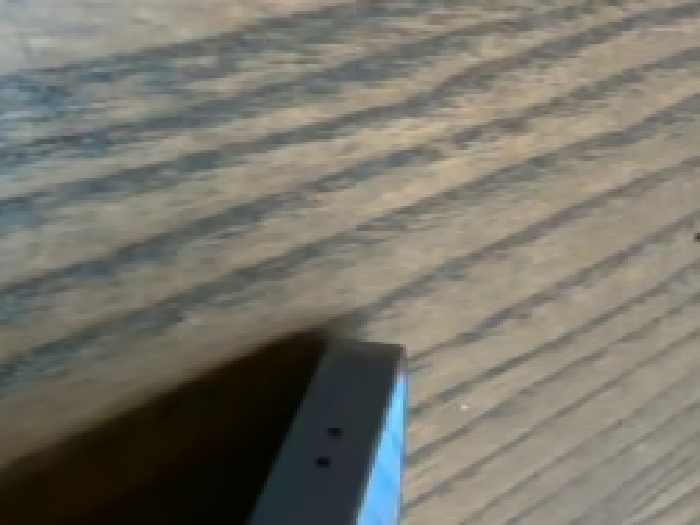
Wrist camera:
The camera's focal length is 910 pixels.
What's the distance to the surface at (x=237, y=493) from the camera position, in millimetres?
Depth: 94 millimetres.
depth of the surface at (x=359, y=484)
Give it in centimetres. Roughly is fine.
I'd estimate 8 centimetres.
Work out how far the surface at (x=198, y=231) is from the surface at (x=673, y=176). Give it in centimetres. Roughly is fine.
Just about 8 centimetres.
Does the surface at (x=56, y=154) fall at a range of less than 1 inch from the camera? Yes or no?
No
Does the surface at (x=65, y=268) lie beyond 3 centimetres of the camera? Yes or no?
Yes
